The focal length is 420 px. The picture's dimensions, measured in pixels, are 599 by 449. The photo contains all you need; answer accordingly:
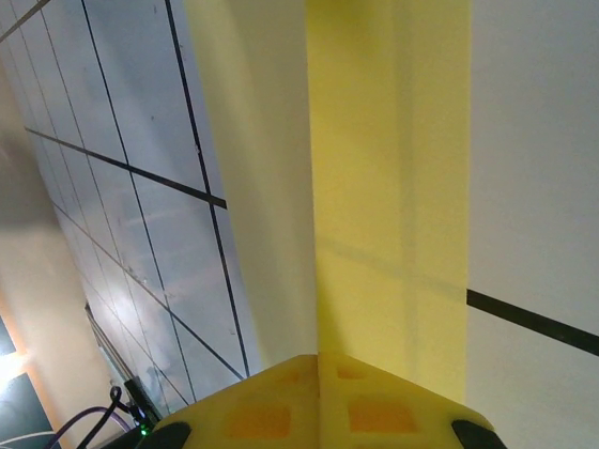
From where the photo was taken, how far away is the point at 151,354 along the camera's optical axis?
0.40 meters

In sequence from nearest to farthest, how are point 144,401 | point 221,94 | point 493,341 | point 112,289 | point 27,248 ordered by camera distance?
point 493,341 → point 221,94 → point 112,289 → point 144,401 → point 27,248

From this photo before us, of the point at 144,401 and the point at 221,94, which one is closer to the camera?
the point at 221,94

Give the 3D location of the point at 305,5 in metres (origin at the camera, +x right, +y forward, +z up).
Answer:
(0.001, 0.094, 0.049)

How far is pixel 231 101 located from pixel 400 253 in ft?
0.24

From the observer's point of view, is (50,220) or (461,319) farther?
(50,220)

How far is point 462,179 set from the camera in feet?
0.26

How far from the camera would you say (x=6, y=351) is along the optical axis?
0.66 metres

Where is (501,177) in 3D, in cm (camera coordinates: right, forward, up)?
(3.6, 7.4, 0.8)

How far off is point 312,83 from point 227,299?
0.12 m

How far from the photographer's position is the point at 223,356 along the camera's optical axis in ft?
0.76

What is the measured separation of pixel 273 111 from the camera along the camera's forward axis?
11.6cm

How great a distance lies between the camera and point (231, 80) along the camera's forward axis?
128 mm

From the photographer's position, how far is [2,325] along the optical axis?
0.64 meters

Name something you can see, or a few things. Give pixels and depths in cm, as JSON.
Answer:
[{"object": "sheet", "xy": [388, 173], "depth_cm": 9.1}]

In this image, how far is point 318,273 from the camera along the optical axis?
0.13m

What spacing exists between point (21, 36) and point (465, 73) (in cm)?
41.9

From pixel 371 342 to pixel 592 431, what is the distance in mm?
54
